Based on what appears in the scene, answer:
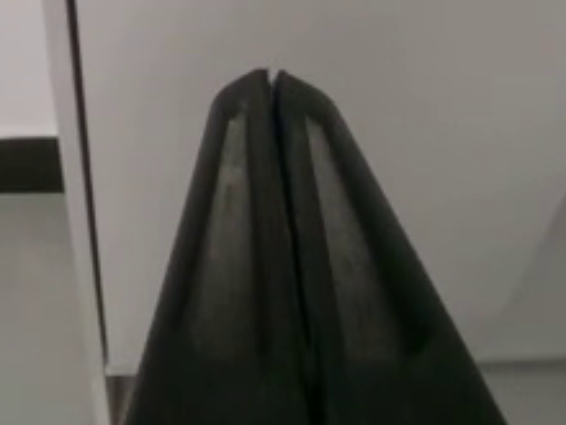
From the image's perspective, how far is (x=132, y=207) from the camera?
35.1cm

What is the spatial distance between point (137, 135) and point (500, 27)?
0.456 ft

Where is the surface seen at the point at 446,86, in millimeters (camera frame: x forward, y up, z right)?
(321, 48, 61)

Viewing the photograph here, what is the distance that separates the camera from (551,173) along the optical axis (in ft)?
1.226

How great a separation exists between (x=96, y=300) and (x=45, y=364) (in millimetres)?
218

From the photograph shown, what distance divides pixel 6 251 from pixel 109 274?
0.275m

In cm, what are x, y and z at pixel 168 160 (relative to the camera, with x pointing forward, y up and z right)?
(33.3, 2.1, -4.7)

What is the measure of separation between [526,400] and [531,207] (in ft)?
0.940

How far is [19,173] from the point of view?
24.90 inches

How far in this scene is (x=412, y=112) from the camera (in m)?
0.330

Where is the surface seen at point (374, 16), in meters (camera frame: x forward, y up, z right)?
(0.289, 0.068, 0.031)

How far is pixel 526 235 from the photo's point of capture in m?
0.411

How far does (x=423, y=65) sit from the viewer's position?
0.312 m

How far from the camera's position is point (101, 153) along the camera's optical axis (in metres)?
0.323

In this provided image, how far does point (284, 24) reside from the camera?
0.287 metres

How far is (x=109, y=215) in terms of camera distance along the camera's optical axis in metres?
0.353
